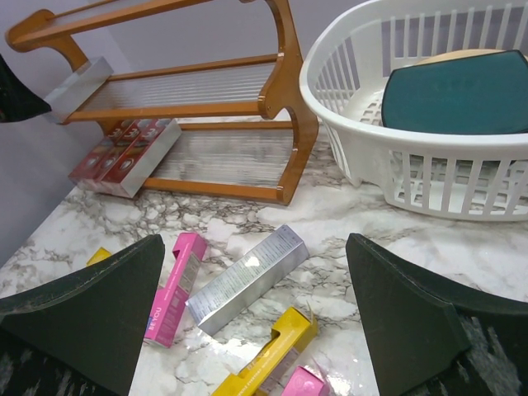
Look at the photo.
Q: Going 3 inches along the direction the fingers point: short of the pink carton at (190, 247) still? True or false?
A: True.
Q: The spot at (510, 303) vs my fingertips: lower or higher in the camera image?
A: Lower.
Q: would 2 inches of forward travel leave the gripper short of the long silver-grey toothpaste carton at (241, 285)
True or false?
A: True.
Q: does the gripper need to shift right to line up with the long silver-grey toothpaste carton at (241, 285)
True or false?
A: False.
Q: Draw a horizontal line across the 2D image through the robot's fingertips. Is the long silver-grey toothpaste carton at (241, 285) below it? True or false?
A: True.
